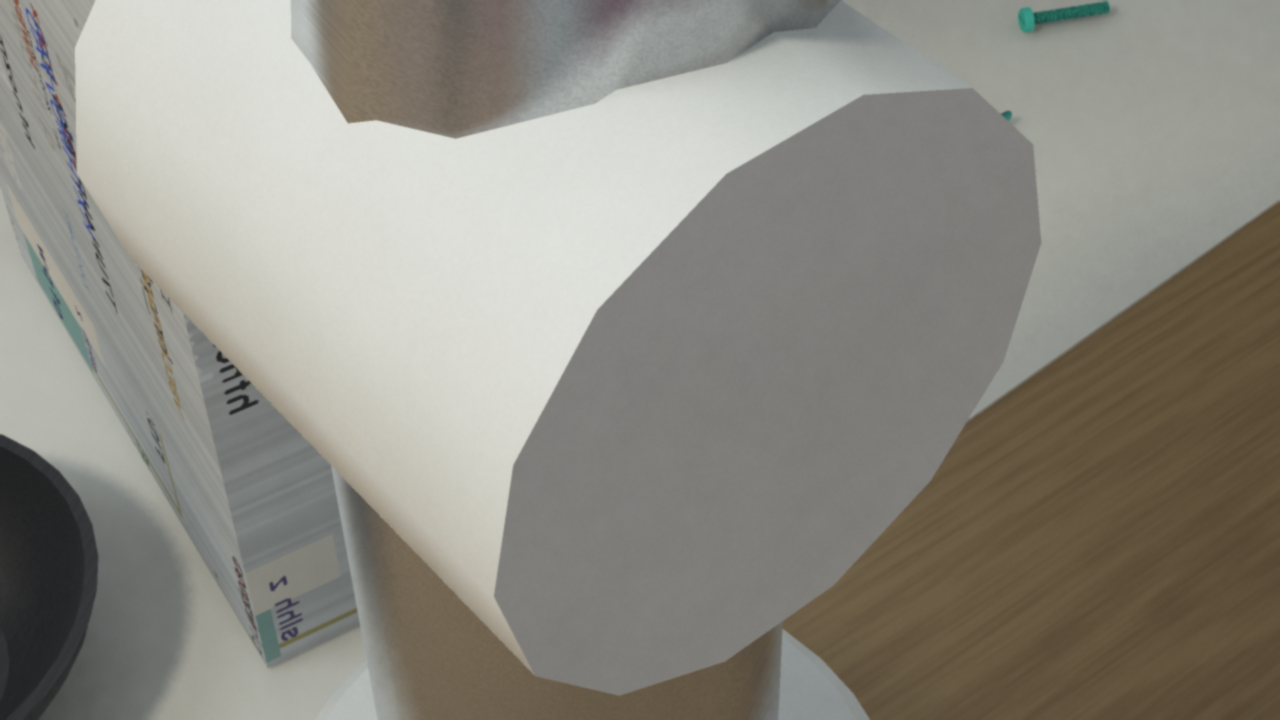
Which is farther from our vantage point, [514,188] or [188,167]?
[188,167]

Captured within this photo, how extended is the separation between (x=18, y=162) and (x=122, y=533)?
0.316 ft

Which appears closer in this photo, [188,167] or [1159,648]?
[188,167]

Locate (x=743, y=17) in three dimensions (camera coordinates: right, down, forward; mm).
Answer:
(13, -42, 265)

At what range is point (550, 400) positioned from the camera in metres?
0.26

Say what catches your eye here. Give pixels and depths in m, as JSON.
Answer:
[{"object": "bolt", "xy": [1059, 14], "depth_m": 0.672}]

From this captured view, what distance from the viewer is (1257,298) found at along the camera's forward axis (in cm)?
59.2

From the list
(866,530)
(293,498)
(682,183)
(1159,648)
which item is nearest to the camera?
(682,183)

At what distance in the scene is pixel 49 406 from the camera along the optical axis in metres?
0.57

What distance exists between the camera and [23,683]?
49.9cm

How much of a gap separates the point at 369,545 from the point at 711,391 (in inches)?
3.40

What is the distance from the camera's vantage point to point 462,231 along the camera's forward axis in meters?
0.27

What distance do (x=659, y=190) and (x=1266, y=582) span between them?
1.033 feet

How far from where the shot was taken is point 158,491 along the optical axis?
54.9 centimetres

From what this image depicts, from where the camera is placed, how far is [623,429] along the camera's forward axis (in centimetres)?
27.0

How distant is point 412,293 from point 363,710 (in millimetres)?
207

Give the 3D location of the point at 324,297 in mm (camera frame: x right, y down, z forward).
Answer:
(-41, -8, 282)

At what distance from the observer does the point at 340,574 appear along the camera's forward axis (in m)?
0.50
